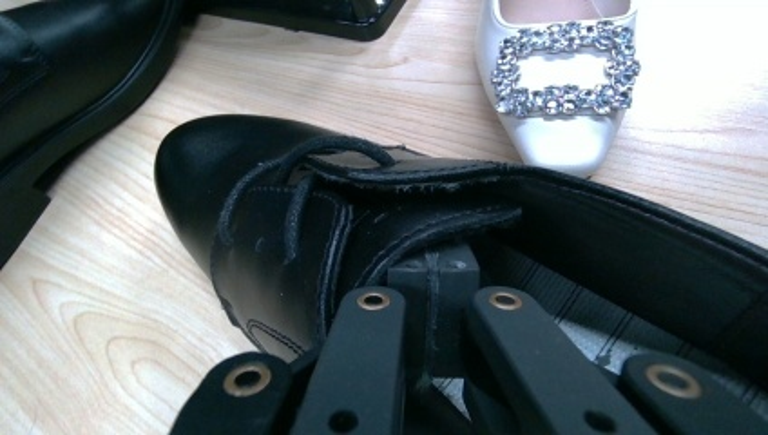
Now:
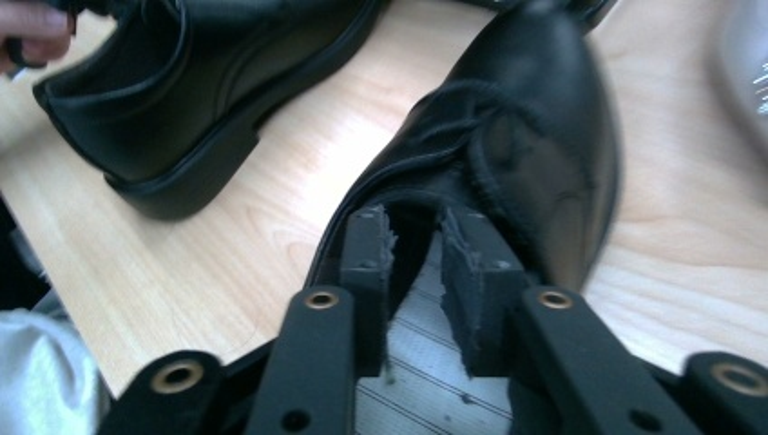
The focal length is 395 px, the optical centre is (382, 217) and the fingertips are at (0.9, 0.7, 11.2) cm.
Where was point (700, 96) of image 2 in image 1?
[468, 98]
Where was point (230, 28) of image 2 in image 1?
out of view
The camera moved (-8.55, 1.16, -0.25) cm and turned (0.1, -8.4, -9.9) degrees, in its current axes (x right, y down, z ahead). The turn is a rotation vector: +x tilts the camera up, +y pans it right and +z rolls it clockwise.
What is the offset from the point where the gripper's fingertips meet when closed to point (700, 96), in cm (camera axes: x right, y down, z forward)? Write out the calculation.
In image 1: (468, 98)
Lens distortion: small
With the camera's turn undone = (468, 98) rotated by (-0.1, 8.4, 9.9) degrees = (551, 116)
Shift in x = 551 − 700 = -149 px
Pixels from centre = 551 − 382 = 169 px
Depth = (focal length × move right − pixels from centre × move ahead) / shift = (395 × (-8.55) − 169 × (-0.25)) / (-149) = (-3377.25 − (-42.25)) / (-149) = -3335 / (-149) = 22.4 cm
Right of the camera ≈ 18.2 cm
Down from the camera ≈ -6.9 cm
Offset = (right, down, depth) − fingertips = (18.2, -6.9, 22.4) − (0.9, 0.7, 11.2) = (17.3, -7.6, 11.2) cm
Between the fingers? no
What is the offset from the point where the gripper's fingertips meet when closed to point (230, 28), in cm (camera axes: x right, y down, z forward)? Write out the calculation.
In image 1: out of view, so can't triangulate
Depth by eye ≈ 23.5 cm
Right of the camera = (x − centre x) × depth / focal length = (230 − 382) × 23.5 / 395 = -9.0 cm
Down from the camera = (y − centre y) × depth / focal length = (28 − 217) × 23.5 / 395 = -11.2 cm
Offset = (right, down, depth) − fingertips = (-9.0, -11.2, 23.5) − (0.9, 0.7, 11.2) = (-9.9, -11.9, 12.3) cm
Between the fingers? no
